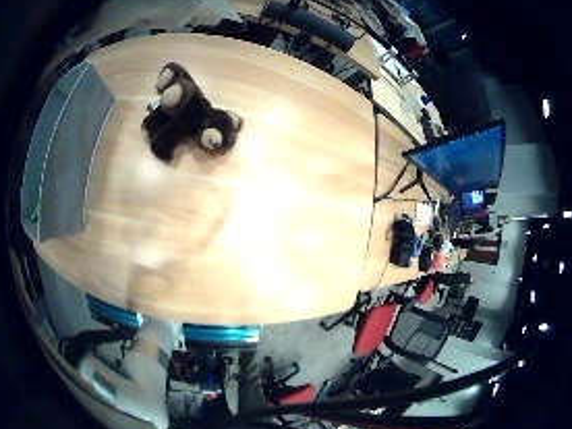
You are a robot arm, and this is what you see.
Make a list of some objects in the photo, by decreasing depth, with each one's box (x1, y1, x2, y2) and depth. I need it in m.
1. red chair: [352, 301, 400, 356], 0.866 m
2. black bag: [419, 245, 433, 271], 0.666 m
3. black bag: [390, 216, 417, 267], 0.527 m

